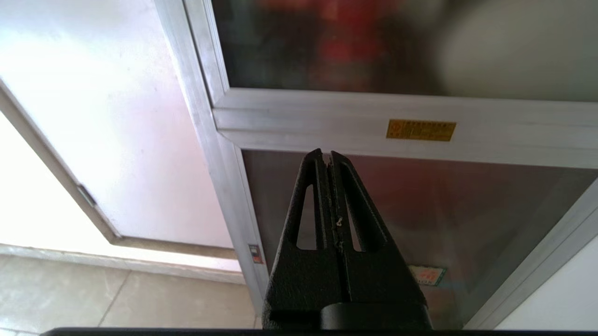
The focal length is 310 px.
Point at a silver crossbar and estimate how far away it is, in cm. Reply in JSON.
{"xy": [373, 121], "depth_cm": 42.8}
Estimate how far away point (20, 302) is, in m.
1.242
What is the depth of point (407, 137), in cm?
43.6
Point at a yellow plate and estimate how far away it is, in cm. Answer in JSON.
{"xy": [420, 130], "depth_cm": 42.4}
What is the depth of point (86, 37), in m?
0.652
